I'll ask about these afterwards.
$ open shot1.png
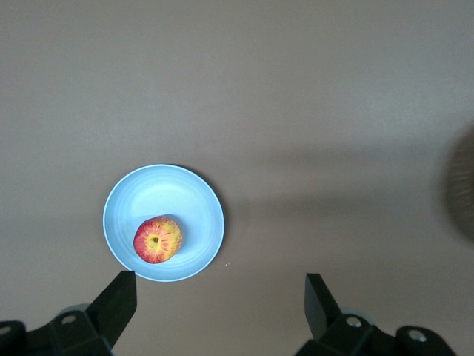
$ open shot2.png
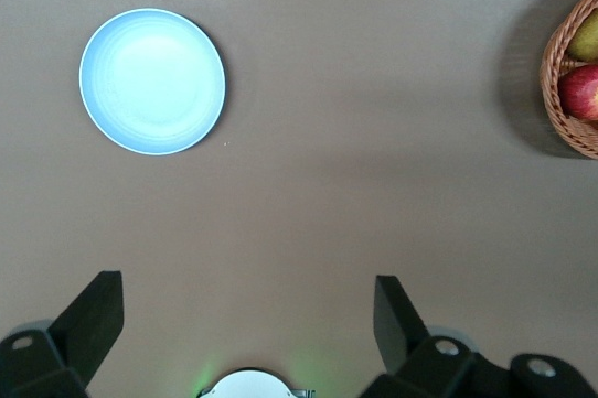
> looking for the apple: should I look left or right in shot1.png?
Left.
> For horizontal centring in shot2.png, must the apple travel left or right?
Left.
